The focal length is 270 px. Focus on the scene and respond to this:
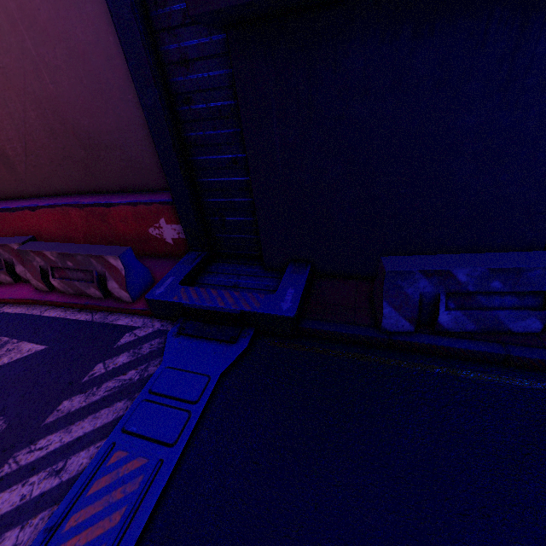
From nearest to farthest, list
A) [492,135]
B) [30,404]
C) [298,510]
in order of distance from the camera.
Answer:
[298,510]
[492,135]
[30,404]

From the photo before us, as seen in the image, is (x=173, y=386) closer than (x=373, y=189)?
Yes

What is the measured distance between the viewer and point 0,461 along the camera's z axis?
117 inches

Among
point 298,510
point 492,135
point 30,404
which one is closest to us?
point 298,510

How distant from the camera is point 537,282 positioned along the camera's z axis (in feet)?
10.0

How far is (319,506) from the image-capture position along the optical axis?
235 cm

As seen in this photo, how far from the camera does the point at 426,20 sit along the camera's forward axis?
2635 millimetres

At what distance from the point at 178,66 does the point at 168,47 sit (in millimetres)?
239

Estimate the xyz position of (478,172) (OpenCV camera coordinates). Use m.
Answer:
(2.42, -1.18, 3.23)

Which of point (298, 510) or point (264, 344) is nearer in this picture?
point (298, 510)

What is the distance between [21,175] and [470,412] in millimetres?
9301

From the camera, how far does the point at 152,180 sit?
5668 mm

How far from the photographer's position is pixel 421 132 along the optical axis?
3160 mm

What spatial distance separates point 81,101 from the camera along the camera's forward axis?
5.05 metres

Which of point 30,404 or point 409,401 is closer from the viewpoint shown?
point 409,401

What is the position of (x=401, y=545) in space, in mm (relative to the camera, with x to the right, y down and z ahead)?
(989, 2100, 2104)

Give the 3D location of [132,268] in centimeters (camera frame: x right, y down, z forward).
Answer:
(-243, -8, 472)

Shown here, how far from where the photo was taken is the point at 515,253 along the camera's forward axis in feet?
10.3

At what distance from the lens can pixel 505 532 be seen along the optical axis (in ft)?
6.87

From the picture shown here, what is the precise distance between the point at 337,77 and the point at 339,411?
12.2 ft

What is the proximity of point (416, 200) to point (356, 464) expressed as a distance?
10.3ft

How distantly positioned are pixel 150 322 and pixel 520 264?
508 cm

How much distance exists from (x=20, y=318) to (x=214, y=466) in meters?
4.84
